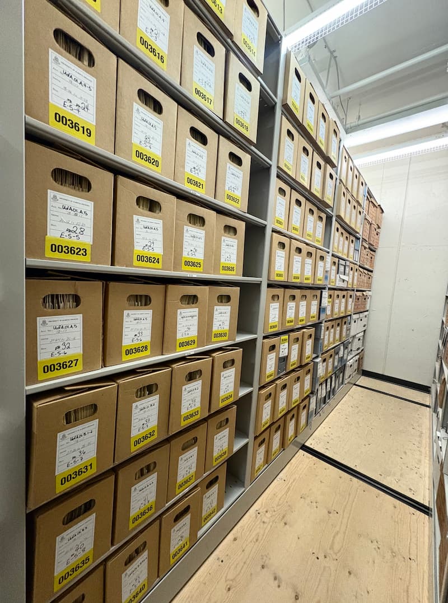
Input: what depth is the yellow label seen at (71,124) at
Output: 25.4 inches
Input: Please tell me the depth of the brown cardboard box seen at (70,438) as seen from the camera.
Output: 27.3 inches
